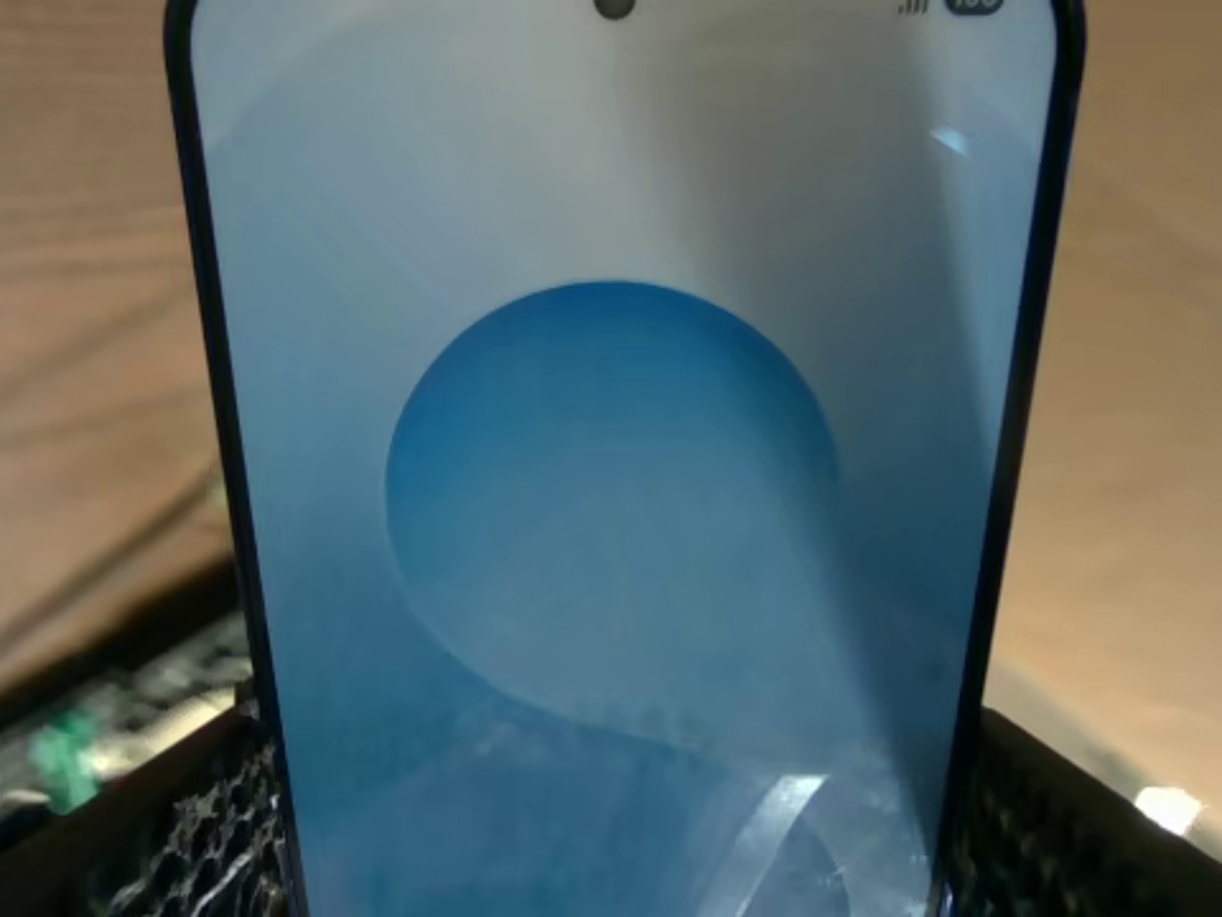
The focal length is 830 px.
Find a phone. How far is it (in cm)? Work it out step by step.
Position in the image: (627, 243)
Opposite edges: (225, 458), (1017, 458)
Size in the image = 1017 - 225 = 792 px
Physical size: about 7.3 cm
Distance from the camera = focal length * physical size / size in the image = 830 * 7.3 / 792 = 7.7 cm
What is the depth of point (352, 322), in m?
0.07
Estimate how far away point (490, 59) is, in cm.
6.5
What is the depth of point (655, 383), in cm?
7.4
